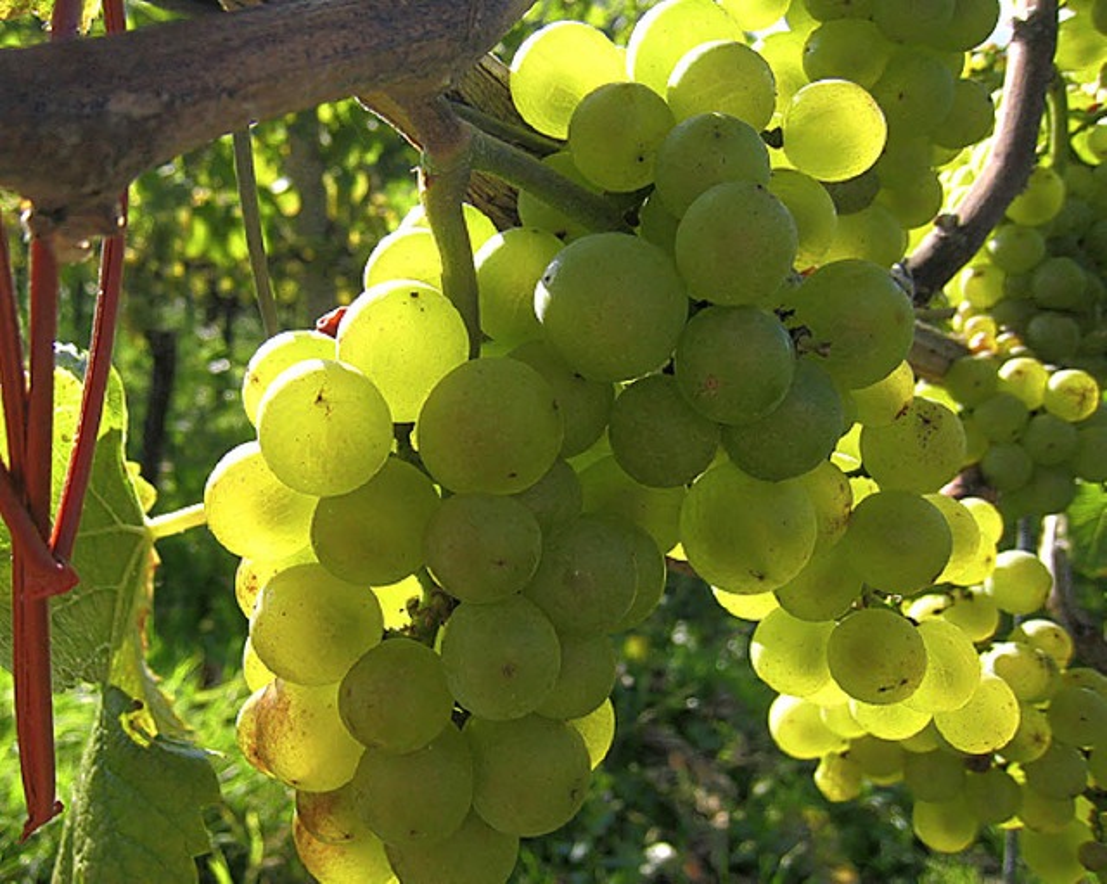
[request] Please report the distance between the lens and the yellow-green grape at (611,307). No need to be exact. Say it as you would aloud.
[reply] Nineteen centimetres
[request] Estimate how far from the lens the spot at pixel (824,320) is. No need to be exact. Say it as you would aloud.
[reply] Twenty-one centimetres
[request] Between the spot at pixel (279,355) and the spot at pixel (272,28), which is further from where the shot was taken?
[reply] The spot at pixel (279,355)
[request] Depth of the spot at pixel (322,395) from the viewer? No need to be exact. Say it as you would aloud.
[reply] Nineteen centimetres
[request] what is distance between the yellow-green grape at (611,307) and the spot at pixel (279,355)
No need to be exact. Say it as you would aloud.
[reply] Four centimetres
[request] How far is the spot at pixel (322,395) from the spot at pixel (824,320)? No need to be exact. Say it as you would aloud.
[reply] Six centimetres
